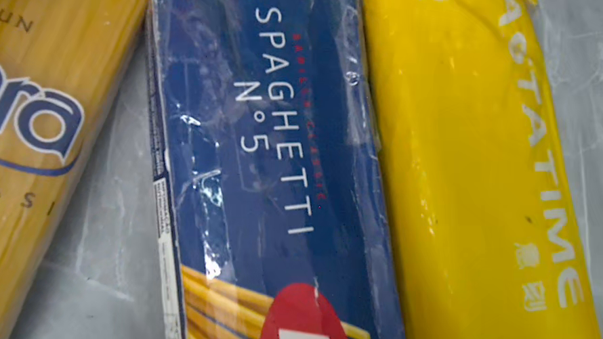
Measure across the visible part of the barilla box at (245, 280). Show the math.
Actual size ≈ 7.0 cm
Opposite edges: (163, 288), (392, 266)
Size in pixels = sqrt((392 - 163)^2 + (288 - 266)^2) = 230 px
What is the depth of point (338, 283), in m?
0.134
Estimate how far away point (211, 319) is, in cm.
12.5
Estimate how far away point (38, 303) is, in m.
0.149
